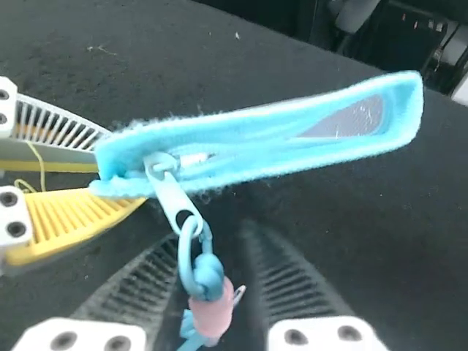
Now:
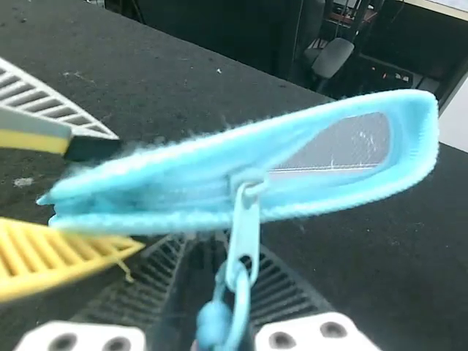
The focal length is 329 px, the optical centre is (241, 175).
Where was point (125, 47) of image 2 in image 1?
[144, 14]
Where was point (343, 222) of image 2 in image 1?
[357, 187]
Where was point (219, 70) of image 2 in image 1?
[237, 35]
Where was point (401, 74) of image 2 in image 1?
[435, 21]
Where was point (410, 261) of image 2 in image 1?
[421, 223]
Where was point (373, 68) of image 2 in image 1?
[403, 17]
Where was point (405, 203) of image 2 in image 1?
[420, 167]
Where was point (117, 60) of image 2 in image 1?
[137, 29]
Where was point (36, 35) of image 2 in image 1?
[58, 7]
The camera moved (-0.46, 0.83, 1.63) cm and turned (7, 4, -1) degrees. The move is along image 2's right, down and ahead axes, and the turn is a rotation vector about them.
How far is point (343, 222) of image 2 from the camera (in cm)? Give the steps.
Same point in image 1: (357, 187)
Lens distortion: small
With the camera's turn undone = (357, 187) rotated by (-7, -4, 1) degrees = (332, 229)
Parallax in x = 332 − 343 = -11 px
Pixels from centre = 332 − 241 = 91 px
Depth = (focal length × move right − pixels from centre × move ahead) / parallax = (329 × (-0.46) − 91 × 1.63) / (-11) = (-151.34 − 148.33) / (-11) = -299.67 / (-11) = 27.2 cm
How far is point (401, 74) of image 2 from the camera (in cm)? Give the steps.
Same point in image 1: (435, 21)
Lens distortion: small
With the camera's turn undone = (435, 21) rotated by (-7, -4, 1) degrees = (399, 75)
Parallax in x = 399 − 401 = -2 px, too small to triangulate
Depth by eye ≈ 148.5 cm
